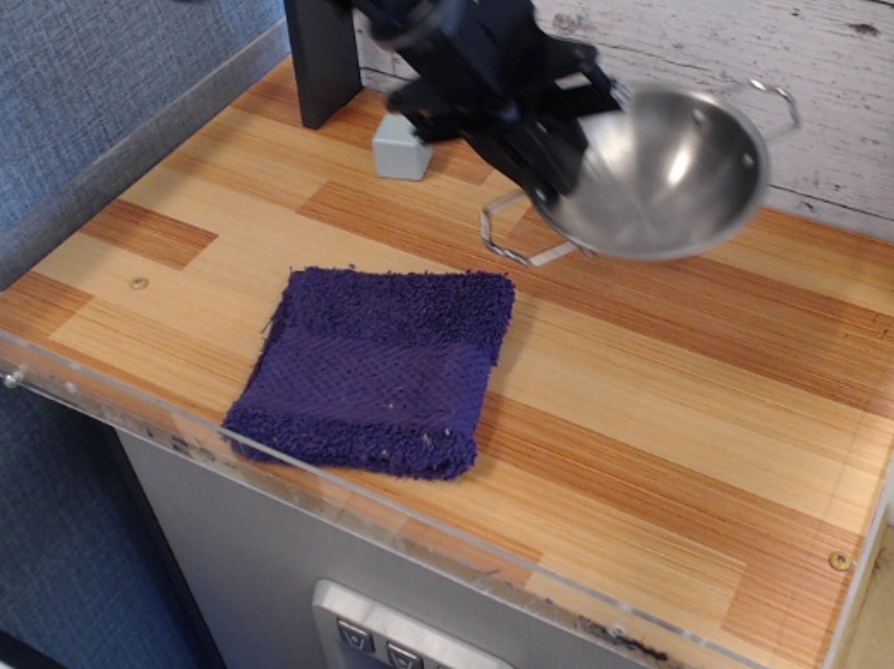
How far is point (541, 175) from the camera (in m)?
0.447
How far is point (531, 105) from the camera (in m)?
0.403
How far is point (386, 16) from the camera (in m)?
0.363
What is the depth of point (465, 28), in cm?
37.7
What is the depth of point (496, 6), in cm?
39.2
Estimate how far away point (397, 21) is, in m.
0.366
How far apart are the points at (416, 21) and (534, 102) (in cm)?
6.0
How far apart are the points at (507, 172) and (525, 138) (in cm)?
3.1
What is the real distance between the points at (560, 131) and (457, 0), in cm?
7.2
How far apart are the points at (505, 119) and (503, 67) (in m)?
0.028
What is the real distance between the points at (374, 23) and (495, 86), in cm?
5.1
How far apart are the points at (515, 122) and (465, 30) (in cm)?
4.3
